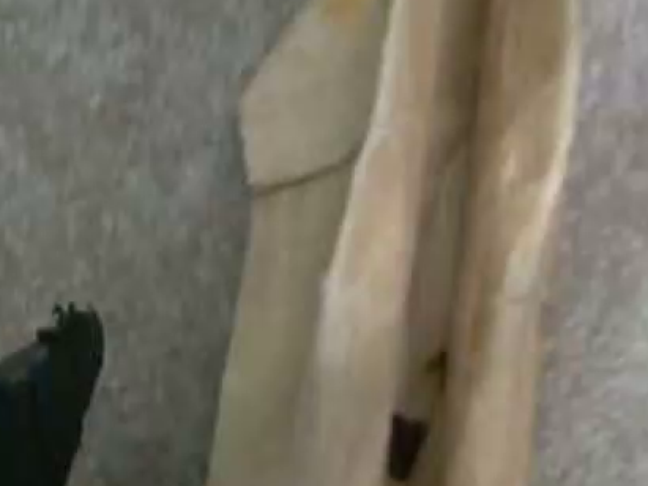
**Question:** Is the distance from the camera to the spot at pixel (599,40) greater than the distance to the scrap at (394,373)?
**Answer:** yes

